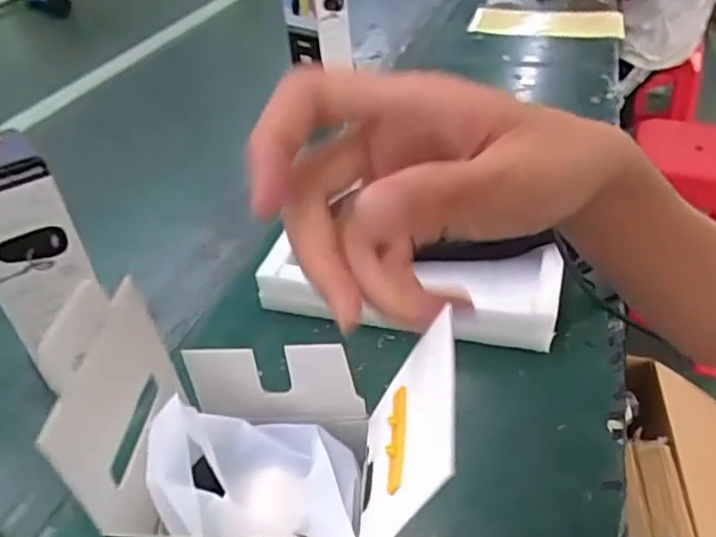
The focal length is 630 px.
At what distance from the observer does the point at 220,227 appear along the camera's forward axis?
81.04 inches

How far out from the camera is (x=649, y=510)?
903mm

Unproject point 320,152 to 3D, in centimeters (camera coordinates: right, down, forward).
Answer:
(-1.4, -4.5, 25.6)

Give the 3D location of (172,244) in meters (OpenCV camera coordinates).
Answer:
(-0.562, -0.064, 2.002)

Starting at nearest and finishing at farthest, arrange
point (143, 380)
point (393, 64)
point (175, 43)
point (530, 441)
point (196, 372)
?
1. point (143, 380)
2. point (196, 372)
3. point (530, 441)
4. point (393, 64)
5. point (175, 43)

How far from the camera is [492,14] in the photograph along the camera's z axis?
1.438 m

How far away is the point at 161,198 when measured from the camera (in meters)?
1.878

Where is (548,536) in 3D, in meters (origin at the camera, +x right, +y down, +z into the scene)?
(0.132, 0.187, 0.408)

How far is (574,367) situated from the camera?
53.7 centimetres

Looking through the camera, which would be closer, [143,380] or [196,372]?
[143,380]

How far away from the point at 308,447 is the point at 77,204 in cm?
167.7

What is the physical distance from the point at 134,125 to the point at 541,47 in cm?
97.2

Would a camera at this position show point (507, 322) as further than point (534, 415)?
Yes

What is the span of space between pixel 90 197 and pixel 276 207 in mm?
1637

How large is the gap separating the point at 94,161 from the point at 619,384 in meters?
1.474

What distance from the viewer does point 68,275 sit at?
55.0 cm

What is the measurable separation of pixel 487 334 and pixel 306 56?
736 millimetres

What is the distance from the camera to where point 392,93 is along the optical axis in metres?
0.236

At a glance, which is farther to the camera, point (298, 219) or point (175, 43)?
point (175, 43)

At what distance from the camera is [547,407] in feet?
1.639

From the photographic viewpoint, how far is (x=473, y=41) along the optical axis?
1.327 meters

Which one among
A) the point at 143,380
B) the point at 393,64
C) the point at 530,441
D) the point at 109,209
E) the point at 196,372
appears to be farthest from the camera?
the point at 109,209

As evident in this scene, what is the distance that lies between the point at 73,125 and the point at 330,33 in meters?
0.743
